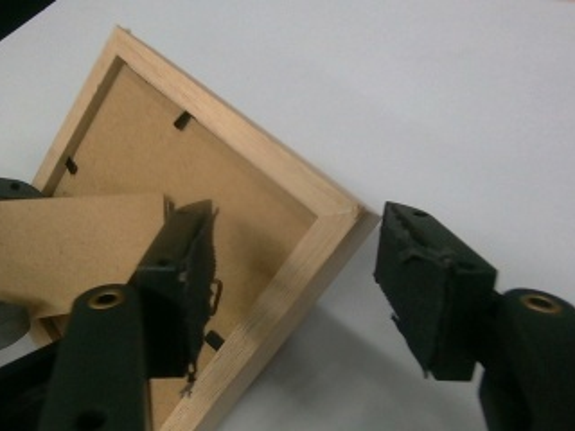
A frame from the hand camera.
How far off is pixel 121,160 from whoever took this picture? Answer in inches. 5.6 in.
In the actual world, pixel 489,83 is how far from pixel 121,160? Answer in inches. 7.9 in.
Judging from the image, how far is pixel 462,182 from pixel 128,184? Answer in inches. 5.9 in.
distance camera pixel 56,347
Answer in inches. 2.5 in.
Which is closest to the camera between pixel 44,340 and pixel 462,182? Pixel 44,340.
